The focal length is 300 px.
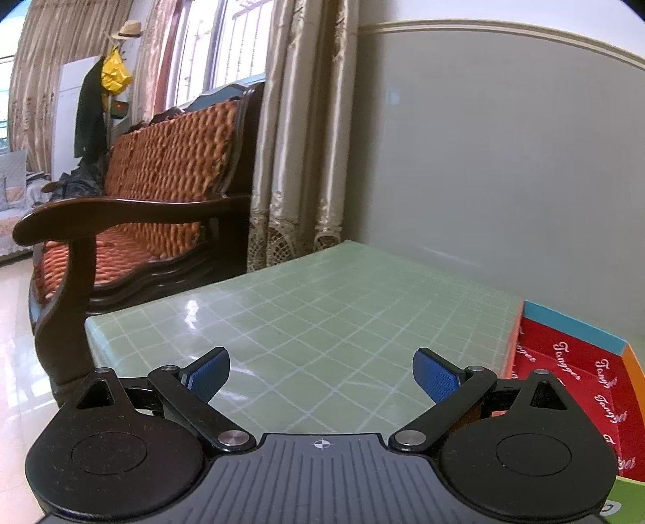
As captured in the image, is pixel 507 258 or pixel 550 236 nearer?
pixel 550 236

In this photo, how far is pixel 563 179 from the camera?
0.376 m

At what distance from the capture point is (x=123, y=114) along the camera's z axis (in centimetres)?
156.4

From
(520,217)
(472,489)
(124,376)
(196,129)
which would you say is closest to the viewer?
(472,489)

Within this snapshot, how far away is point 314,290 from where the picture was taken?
38.3cm

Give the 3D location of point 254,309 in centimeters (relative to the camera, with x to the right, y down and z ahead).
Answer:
(-7.4, 3.3, 32.0)

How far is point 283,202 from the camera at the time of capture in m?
0.597

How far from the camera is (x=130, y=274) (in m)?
0.574

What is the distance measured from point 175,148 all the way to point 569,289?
1.148 metres

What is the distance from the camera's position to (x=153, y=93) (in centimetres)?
126.9

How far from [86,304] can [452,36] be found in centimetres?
91.2

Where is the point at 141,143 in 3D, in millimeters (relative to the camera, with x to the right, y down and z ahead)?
(-843, -632, 1111)

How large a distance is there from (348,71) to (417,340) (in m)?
0.549

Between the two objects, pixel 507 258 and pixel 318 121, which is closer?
pixel 507 258

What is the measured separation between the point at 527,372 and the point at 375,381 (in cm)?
16.9

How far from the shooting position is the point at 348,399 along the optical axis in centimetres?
21.2

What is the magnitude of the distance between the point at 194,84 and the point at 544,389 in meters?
1.917

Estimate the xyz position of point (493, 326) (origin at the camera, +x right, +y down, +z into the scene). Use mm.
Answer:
(219, 61, 338)

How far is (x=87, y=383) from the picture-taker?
71mm

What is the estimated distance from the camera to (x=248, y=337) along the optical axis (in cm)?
27.1

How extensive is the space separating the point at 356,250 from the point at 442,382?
47.6cm

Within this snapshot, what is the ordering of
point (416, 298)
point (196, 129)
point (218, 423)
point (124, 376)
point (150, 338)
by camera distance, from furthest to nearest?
1. point (196, 129)
2. point (416, 298)
3. point (150, 338)
4. point (124, 376)
5. point (218, 423)

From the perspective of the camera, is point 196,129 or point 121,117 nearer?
point 196,129
